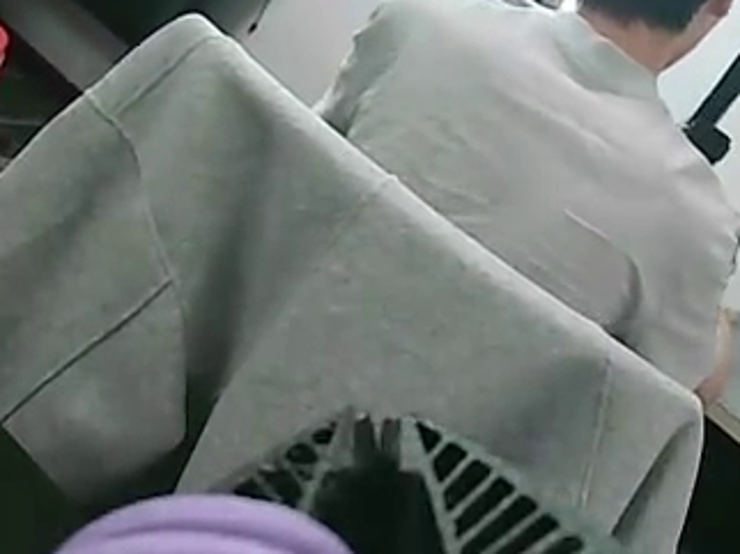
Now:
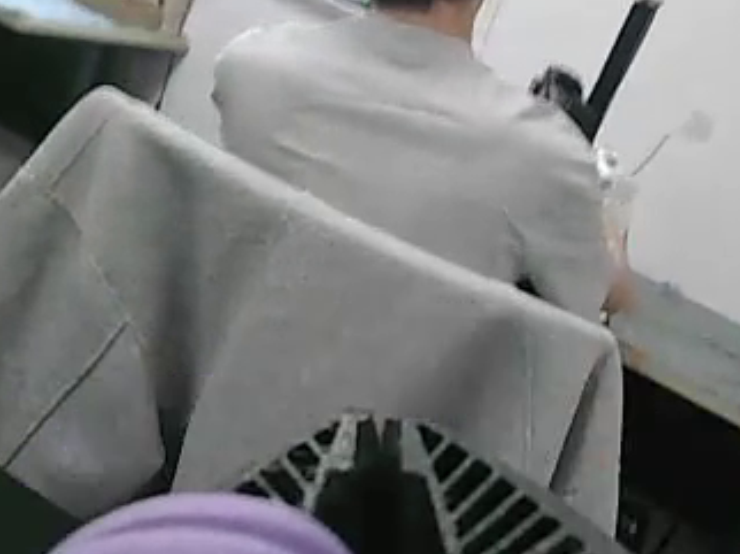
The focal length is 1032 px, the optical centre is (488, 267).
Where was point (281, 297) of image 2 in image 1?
[343, 290]
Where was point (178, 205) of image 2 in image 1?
[250, 164]
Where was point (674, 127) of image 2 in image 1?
out of view
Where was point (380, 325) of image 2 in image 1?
[446, 343]
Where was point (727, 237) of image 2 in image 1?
out of view
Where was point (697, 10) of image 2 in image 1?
out of view
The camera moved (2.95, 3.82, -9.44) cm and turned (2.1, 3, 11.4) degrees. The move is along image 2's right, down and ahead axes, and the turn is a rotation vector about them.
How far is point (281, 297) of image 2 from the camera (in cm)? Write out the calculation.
In image 1: (343, 290)
Lens distortion: small
With the camera's turn undone = (343, 290) rotated by (-2.1, -3, -11.4) degrees = (299, 362)
Shift in y = 362 - 297 = 65 px
Pixels from centre = 362 - 267 = 95 px
Depth = (focal length · move down - pixels from centre · move ahead) / shift = (1032 · 3.82 - 95 · (-9.44)) / 65 = (3942.24 - (-896.8)) / 65 = 4839.04 / 65 = 74.4 cm
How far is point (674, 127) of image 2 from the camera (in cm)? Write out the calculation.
In image 1: out of view, so can't triangulate
Estimated depth ≈ 223.4 cm
